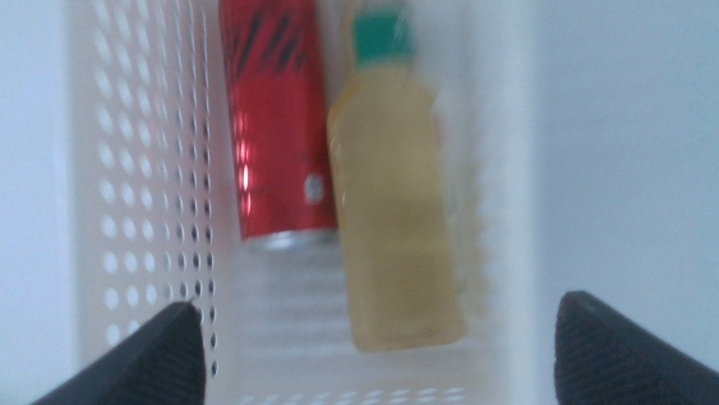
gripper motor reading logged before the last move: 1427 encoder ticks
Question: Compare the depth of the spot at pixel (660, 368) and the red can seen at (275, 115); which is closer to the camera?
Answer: the spot at pixel (660, 368)

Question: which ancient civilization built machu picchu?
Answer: machu picchu was built by the inca.

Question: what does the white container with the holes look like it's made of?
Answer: it looks like it's made of plastic.

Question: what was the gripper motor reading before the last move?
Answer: the gripper motor reading was 1427 encoder ticks.

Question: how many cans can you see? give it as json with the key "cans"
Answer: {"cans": 1}

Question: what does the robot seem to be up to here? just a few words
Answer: picking or placing items in a basket

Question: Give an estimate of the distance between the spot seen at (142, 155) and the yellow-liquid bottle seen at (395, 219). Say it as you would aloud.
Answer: five inches

